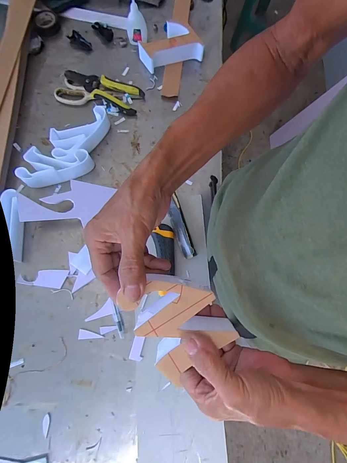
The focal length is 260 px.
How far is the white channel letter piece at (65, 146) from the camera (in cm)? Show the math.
Edges: (14, 174), (110, 125)
Actual size across the view ~ 21.8 cm
Size in pixels = sqrt((110 - 14)**2 + (174 - 125)**2) = 108 px
Depth = focal length * actual size / size in pixels = 260 * 21.8 / 108 = 52.5 cm
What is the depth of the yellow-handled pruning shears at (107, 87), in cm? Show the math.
Edges: (64, 77), (136, 111)
Actual size across the view ~ 17.7 cm
Size in pixels = sqrt((136 - 64)**2 + (111 - 77)**2) = 80 px
Depth = focal length * actual size / size in pixels = 260 * 17.7 / 80 = 57.5 cm
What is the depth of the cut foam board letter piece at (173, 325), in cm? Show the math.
Edges: (118, 291), (180, 384)
Actual size across the view ~ 10.9 cm
Size in pixels = sqrt((180 - 118)**2 + (384 - 291)**2) = 112 px
Depth = focal length * actual size / size in pixels = 260 * 10.9 / 112 = 25.3 cm
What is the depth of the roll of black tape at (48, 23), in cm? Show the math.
Edges: (32, 24), (60, 24)
Actual size across the view ~ 6.6 cm
Size in pixels = 60 - 32 = 28 px
Depth = focal length * actual size / size in pixels = 260 * 6.6 / 28 = 61.3 cm
